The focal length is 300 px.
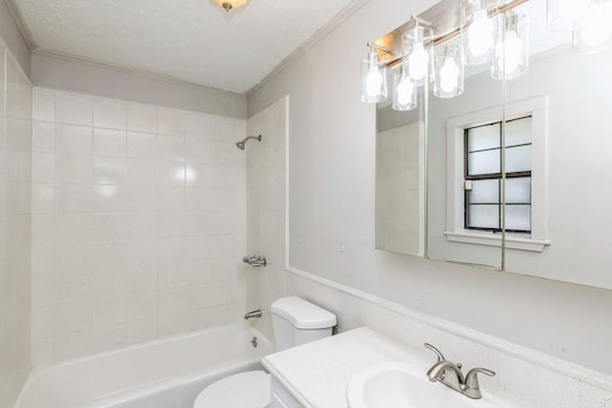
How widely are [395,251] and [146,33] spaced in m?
1.81

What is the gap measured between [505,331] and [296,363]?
0.69 m

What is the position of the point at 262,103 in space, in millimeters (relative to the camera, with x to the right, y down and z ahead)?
(-342, -805, 2467)

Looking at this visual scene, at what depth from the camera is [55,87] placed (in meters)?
2.06

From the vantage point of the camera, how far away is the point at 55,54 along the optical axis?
2.04 m

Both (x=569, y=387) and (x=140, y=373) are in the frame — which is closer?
(x=569, y=387)

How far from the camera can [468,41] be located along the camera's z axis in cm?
99

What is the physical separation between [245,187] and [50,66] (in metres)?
1.52

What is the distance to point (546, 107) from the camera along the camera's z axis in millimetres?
818

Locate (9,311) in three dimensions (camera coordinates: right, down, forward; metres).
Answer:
(-1.51, 0.55, 1.61)

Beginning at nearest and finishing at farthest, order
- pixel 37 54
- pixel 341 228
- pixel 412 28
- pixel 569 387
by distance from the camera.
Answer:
pixel 569 387
pixel 412 28
pixel 341 228
pixel 37 54

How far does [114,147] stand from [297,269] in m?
1.58

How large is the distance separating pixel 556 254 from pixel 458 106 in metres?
0.57

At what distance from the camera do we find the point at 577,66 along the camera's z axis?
2.49ft

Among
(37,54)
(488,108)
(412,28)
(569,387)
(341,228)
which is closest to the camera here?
(569,387)

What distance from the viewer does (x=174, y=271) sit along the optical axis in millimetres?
2431

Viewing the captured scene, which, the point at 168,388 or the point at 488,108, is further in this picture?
the point at 168,388

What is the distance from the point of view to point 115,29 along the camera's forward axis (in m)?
1.75

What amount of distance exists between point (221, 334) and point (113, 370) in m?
0.74

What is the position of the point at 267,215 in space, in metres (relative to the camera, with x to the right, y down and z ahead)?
(-0.29, 0.09, 2.36)

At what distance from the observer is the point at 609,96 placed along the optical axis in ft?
2.33

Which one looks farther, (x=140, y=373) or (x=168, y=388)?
(x=140, y=373)

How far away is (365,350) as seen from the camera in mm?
1189
